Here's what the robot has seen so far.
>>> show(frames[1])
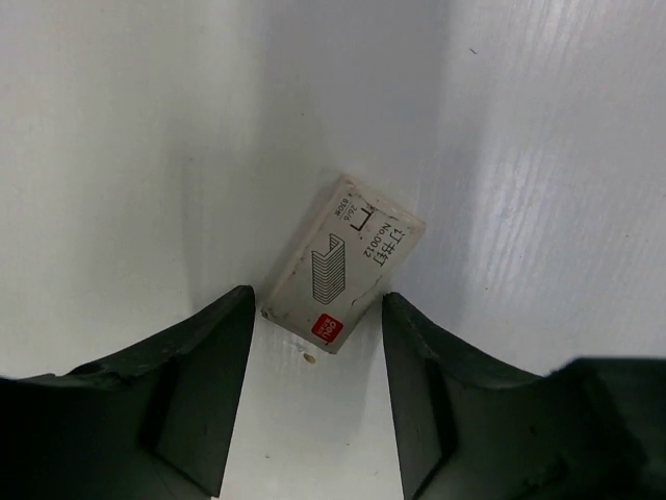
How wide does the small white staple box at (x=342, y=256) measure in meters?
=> 0.031 m
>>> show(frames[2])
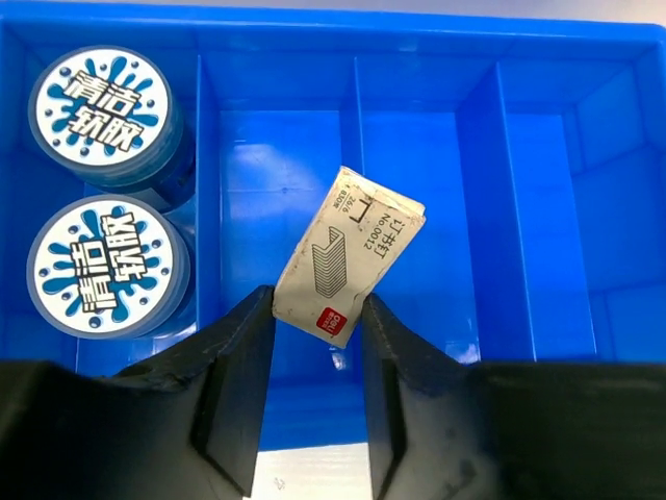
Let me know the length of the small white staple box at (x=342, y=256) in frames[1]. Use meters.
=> 0.055 m
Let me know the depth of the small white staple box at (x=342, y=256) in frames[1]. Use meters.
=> 0.133 m
